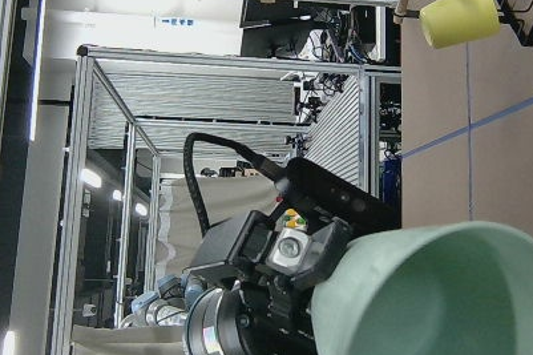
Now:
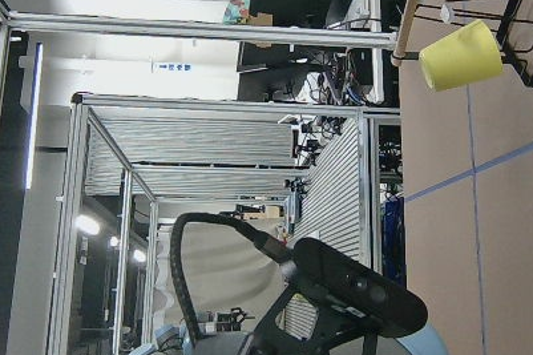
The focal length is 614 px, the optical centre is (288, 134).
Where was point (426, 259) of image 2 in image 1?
[420, 213]
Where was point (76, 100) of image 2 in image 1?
[81, 52]
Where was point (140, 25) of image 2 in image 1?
out of view
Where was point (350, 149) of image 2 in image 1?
[351, 107]
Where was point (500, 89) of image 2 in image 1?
[498, 48]
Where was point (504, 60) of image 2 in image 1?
[502, 20]
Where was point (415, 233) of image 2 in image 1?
[411, 187]
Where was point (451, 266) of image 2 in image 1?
[444, 219]
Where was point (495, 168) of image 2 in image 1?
[489, 125]
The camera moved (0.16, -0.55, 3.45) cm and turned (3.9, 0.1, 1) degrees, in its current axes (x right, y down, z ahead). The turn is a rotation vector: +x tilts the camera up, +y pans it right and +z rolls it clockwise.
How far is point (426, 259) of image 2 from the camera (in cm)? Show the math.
Match in image 1: (420, 213)
Lens distortion: small
Corrected for the turn = (420, 213) rotated by (-3.9, -0.1, -1) degrees = (422, 254)
Parallax in y = 254 − 259 = -5 px, too small to triangulate
Depth ≈ 124.0 cm
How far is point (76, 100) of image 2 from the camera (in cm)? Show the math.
Match in image 1: (81, 52)
Lens distortion: small
Corrected for the turn = (81, 52) rotated by (-3.9, -0.1, -1) degrees = (80, 98)
Parallax in x = 80 − 76 = 4 px, too small to triangulate
Depth ≈ 199.2 cm
